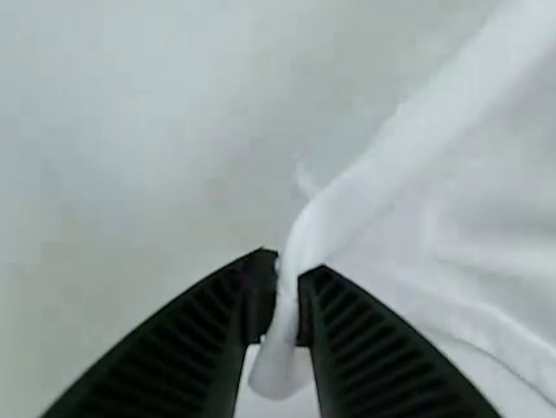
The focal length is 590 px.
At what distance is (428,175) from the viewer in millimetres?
226

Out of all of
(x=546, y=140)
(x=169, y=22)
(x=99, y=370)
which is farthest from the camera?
(x=169, y=22)

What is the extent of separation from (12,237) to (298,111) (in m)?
0.174

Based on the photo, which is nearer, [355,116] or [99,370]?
[99,370]

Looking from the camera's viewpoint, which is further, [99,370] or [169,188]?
[169,188]

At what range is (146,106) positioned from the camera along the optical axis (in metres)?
0.281

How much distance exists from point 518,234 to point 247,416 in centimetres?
15.0

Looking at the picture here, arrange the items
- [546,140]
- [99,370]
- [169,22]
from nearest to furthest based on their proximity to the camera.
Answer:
1. [99,370]
2. [546,140]
3. [169,22]

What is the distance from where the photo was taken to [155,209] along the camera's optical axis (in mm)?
287

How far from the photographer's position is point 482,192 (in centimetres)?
22.3

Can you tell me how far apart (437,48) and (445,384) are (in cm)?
16.8

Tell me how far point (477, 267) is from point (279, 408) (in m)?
0.112

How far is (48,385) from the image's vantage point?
32.8cm

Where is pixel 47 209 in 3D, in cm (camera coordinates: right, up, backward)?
(-11.8, 0.0, -31.2)

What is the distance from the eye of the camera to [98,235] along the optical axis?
30.2 centimetres

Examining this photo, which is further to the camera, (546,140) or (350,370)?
(546,140)

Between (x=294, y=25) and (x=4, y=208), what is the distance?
0.611 ft

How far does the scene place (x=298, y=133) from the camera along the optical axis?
255mm

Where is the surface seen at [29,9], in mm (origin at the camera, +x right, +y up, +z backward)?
(-125, 100, -301)

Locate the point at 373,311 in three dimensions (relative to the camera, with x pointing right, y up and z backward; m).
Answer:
(0.018, -0.019, -0.111)

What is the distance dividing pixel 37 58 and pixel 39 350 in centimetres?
15.3

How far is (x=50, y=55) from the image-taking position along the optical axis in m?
0.299

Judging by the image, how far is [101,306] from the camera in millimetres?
308
